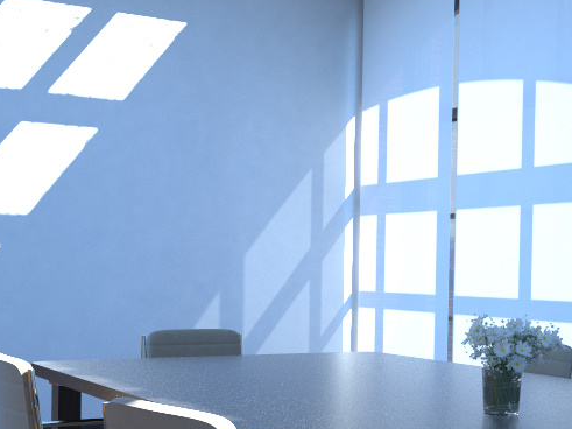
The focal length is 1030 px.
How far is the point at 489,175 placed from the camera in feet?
23.3

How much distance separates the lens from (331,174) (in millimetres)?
8555

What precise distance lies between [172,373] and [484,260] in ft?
11.5

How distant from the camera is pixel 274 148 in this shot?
830cm

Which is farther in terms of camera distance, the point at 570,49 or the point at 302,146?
the point at 302,146

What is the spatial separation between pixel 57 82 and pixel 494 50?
3.07m

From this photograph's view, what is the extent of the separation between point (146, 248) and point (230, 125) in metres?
1.18

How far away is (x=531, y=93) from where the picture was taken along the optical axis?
678 centimetres

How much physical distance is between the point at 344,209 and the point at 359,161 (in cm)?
43

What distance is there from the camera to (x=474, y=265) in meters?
7.21

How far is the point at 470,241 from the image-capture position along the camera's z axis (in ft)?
23.8

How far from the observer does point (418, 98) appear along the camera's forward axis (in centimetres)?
789

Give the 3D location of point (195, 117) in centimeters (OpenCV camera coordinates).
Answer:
(-69, -73, 799)

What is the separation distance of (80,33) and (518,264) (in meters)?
3.50

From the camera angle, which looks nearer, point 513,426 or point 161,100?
point 513,426

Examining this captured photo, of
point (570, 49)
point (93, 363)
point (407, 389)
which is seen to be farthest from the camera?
point (570, 49)

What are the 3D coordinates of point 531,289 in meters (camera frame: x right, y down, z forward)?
(1.61, 0.49, 6.67)

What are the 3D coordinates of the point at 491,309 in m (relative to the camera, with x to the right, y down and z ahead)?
(1.41, 0.65, 7.02)

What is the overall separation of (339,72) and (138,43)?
5.71ft

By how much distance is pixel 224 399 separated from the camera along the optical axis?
3346 millimetres

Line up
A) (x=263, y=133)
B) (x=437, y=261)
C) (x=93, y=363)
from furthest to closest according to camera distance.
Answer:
(x=263, y=133) → (x=437, y=261) → (x=93, y=363)

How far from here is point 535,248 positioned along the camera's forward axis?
6667mm

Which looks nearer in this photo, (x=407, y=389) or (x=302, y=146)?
(x=407, y=389)
